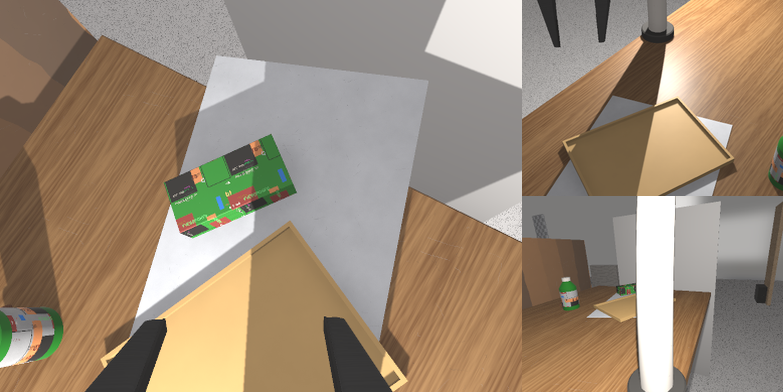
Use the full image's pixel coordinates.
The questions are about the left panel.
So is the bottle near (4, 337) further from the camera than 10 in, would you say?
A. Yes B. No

A

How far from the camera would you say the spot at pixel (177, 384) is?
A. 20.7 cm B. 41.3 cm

B

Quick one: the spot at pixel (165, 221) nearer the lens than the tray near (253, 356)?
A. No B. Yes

A

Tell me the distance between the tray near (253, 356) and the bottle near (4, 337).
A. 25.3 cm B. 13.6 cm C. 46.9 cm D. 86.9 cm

A

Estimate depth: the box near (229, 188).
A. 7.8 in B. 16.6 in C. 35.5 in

B

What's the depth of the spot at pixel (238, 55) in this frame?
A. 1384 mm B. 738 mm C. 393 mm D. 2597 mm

A

